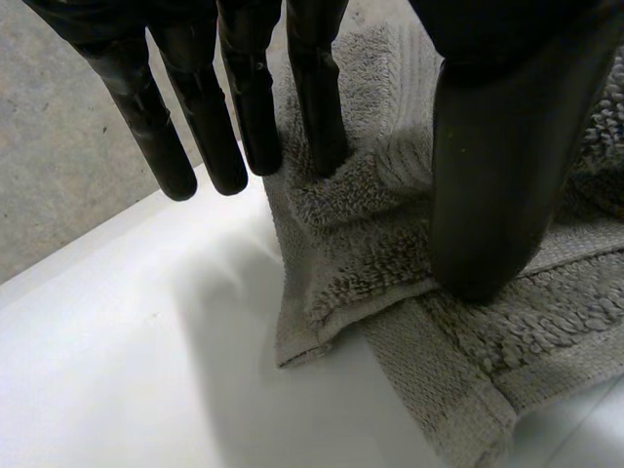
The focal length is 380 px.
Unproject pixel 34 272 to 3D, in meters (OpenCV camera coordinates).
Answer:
(-0.310, 0.039, 0.423)

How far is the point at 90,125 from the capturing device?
48.2 cm

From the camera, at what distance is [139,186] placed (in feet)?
1.717

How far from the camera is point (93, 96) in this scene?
0.476 m

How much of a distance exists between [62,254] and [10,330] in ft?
0.619

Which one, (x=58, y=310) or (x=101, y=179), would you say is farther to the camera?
(x=101, y=179)

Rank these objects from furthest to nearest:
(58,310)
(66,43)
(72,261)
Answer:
(66,43)
(72,261)
(58,310)

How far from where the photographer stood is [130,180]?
51.7 cm

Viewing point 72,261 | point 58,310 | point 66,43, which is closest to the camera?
point 58,310

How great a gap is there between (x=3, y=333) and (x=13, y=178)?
0.903ft

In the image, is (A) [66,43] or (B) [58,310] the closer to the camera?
(B) [58,310]

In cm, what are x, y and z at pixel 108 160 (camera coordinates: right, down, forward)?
(-26.9, -10.1, 50.0)

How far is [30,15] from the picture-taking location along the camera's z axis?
431 millimetres

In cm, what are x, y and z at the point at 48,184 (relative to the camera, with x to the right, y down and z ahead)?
(-33.2, -6.6, 47.6)

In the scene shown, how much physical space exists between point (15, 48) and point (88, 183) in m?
0.165

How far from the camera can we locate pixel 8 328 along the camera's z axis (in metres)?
0.276

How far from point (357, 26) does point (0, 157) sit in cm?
53.2

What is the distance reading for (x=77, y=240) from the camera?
1.572ft

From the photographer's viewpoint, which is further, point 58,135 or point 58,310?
point 58,135

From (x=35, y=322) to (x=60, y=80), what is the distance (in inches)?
13.29

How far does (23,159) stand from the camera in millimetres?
459

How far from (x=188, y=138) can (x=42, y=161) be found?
0.587 ft

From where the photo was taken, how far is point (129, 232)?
37.0 cm
